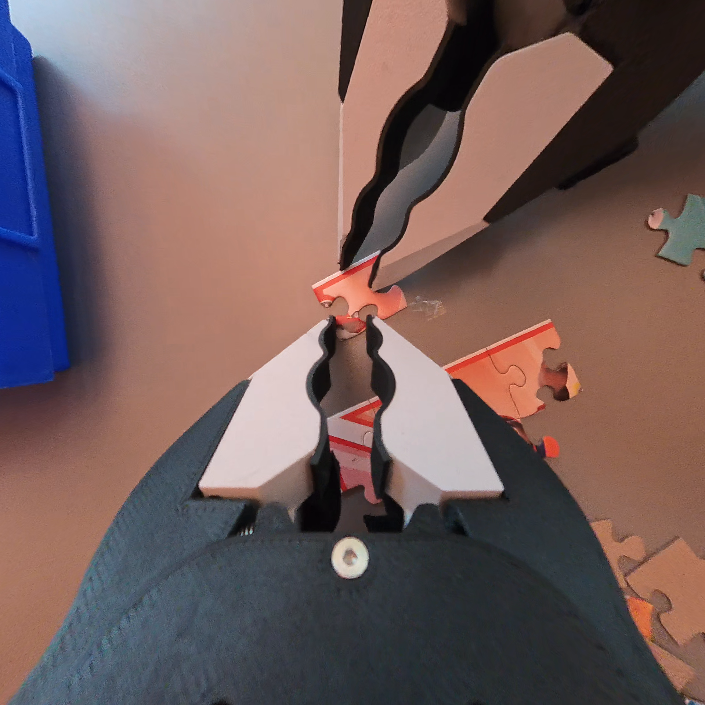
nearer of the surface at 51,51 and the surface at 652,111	surface at 652,111
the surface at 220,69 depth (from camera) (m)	0.162
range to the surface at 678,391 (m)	0.142
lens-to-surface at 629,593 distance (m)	0.142
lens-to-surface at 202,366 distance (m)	0.160
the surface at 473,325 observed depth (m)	0.150
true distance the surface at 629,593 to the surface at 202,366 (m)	0.240
